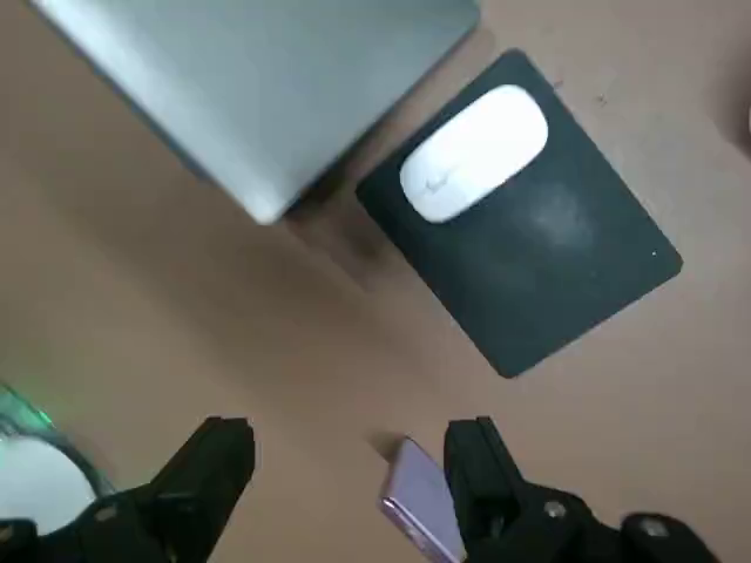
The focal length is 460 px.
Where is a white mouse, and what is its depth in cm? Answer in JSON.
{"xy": [477, 153], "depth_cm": 32.4}
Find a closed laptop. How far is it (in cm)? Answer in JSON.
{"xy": [258, 82], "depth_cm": 29.8}
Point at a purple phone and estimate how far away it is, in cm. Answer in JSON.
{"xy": [421, 515], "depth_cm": 34.2}
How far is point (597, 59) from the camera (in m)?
0.317
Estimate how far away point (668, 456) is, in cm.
37.0
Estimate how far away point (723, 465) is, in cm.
36.2
